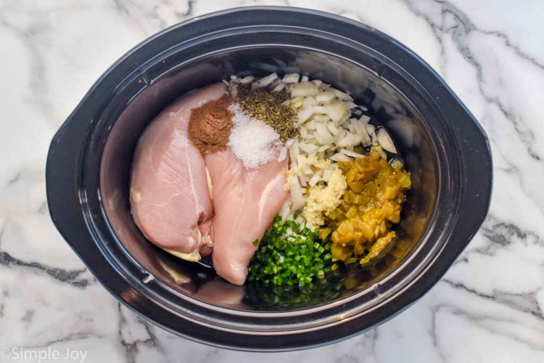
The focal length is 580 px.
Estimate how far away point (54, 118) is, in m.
0.537
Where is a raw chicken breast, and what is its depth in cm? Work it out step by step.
Position in the image: (174, 181)
Endpoints: (172, 253), (177, 99)
Span in the image = sqrt((177 - 172)^2 + (253 - 99)^2) = 154 px
Real span ≈ 13.5 cm
Depth = focal length * real span / span in the image = 580 * 13.5 / 154 = 50.8 cm
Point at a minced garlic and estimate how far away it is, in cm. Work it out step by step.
Position in the image: (324, 199)
Endpoints: (306, 226), (342, 174)
Span in the image = sqrt((342 - 306)^2 + (226 - 174)^2) = 63 px
Real span ≈ 5.7 cm
Depth = focal length * real span / span in the image = 580 * 5.7 / 63 = 52.5 cm
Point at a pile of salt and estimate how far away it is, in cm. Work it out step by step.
Position in the image: (252, 139)
Endpoints: (229, 106), (268, 161)
Span in the image = sqrt((268 - 229)^2 + (161 - 106)^2) = 67 px
Real span ≈ 5.9 cm
Depth = focal length * real span / span in the image = 580 * 5.9 / 67 = 51.1 cm
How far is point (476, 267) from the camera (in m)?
0.540
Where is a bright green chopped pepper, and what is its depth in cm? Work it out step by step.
Position in the image: (290, 254)
Endpoints: (249, 262), (329, 248)
Span in the image = sqrt((329 - 249)^2 + (262 - 248)^2) = 81 px
Real span ≈ 7.3 cm
Depth = focal length * real span / span in the image = 580 * 7.3 / 81 = 52.3 cm
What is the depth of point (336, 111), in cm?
52.2
